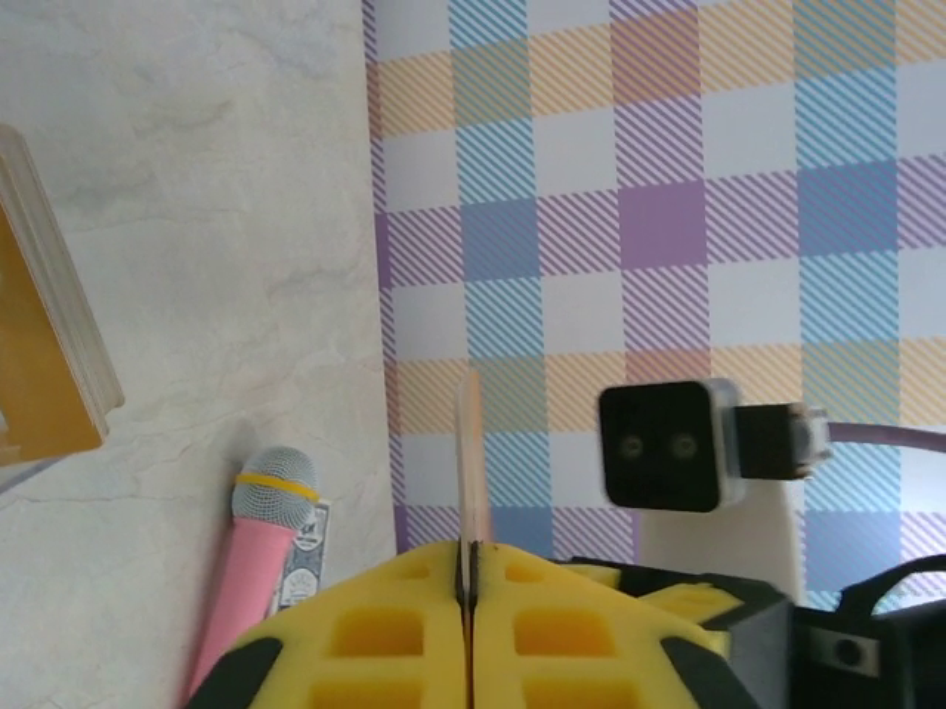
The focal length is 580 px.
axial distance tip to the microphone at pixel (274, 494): 0.203m.
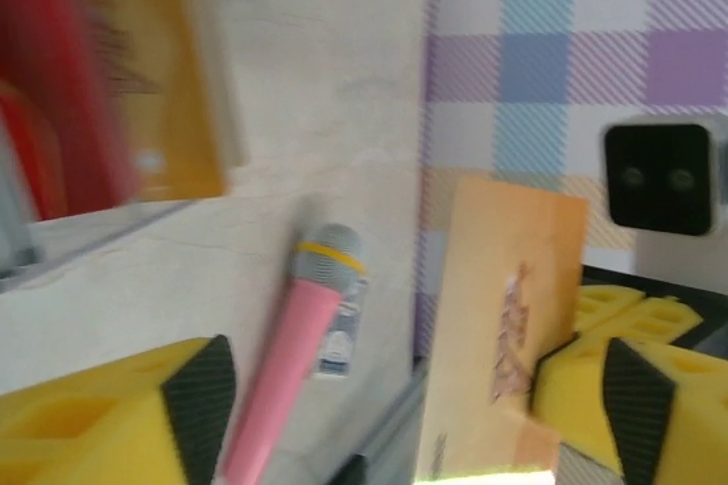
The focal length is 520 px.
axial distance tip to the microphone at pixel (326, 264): 0.225m.
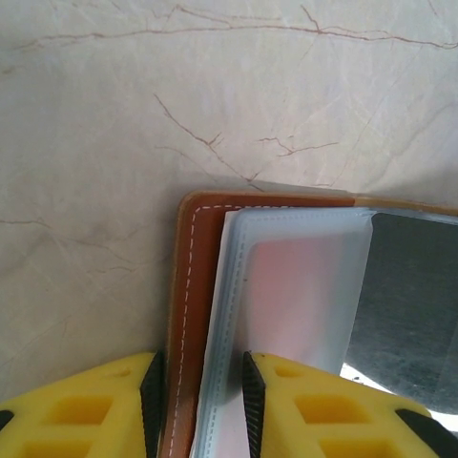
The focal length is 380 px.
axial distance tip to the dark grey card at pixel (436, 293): 0.022m.
